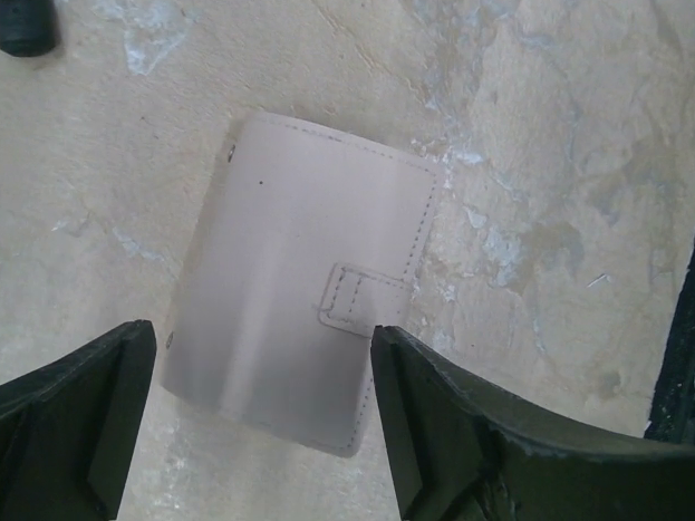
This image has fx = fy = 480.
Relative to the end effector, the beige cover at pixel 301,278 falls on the right.
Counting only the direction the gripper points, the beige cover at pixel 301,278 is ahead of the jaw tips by 2.1 centimeters.
